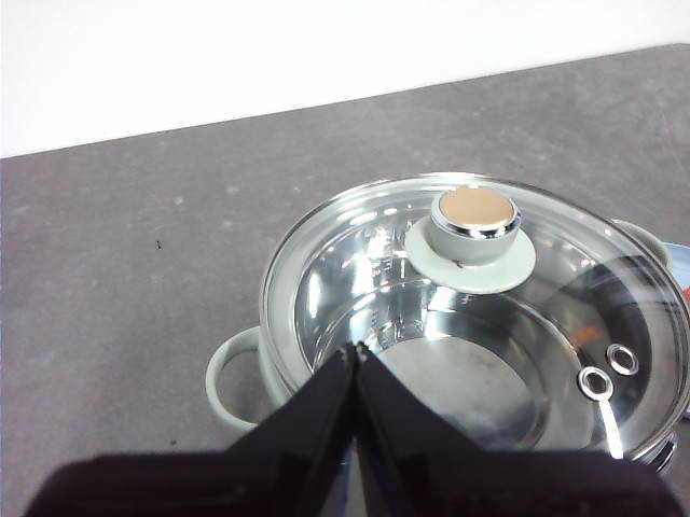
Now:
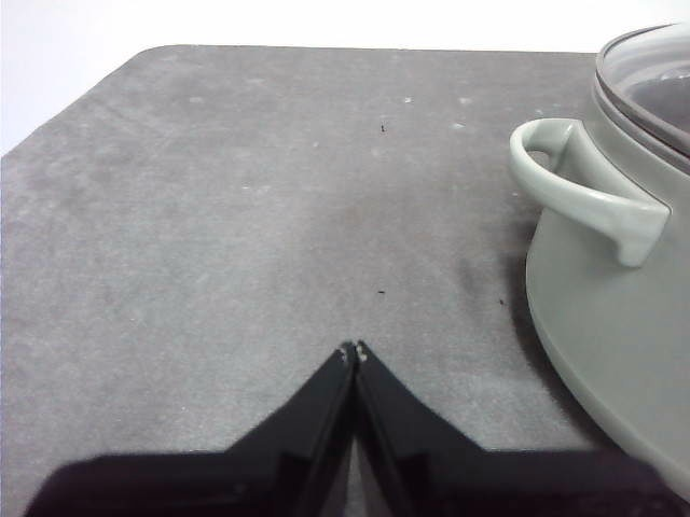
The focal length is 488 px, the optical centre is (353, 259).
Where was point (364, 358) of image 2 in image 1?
on the gripper
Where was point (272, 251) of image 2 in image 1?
[68, 431]
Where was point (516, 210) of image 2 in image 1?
hidden
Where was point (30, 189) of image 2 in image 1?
out of view
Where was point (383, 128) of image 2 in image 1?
[159, 244]
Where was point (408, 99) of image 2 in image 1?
[179, 199]
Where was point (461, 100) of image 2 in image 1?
[229, 190]
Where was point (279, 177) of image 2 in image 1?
[63, 336]
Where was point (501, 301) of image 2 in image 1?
hidden
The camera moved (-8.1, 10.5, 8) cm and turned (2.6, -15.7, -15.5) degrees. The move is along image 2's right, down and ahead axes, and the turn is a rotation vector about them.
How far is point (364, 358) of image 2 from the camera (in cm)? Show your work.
In image 1: it moves with the camera, so can't triangulate
Depth ≈ 11.9 cm
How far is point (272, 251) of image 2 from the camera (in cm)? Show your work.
In image 1: (68, 431)
Lens distortion: small
With the camera's turn undone = (68, 431) rotated by (-2.6, 15.7, 15.5) degrees = (189, 377)
Parallax in y = 377 - 251 = 126 px
Pixels from centre = 377 - 259 = 118 px
Depth = (focal length * move down - pixels from centre * move ahead) / parallax = (488 * 10.5 - 118 * 8) / 126 = (5124 - 944) / 126 = 4180 / 126 = 33.2 cm
